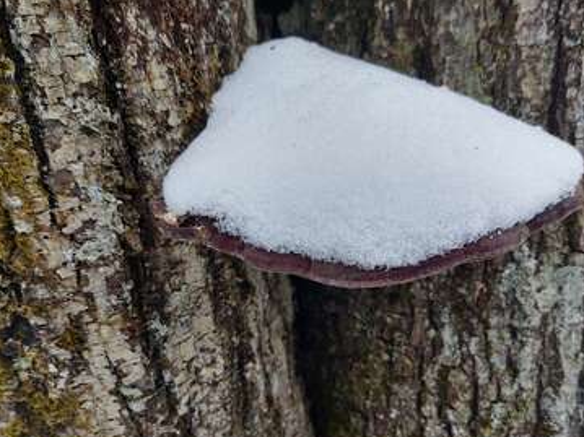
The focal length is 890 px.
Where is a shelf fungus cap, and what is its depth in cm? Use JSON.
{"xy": [360, 171], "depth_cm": 48.7}
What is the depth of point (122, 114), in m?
0.494
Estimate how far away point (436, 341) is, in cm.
55.0
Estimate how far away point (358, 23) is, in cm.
53.6
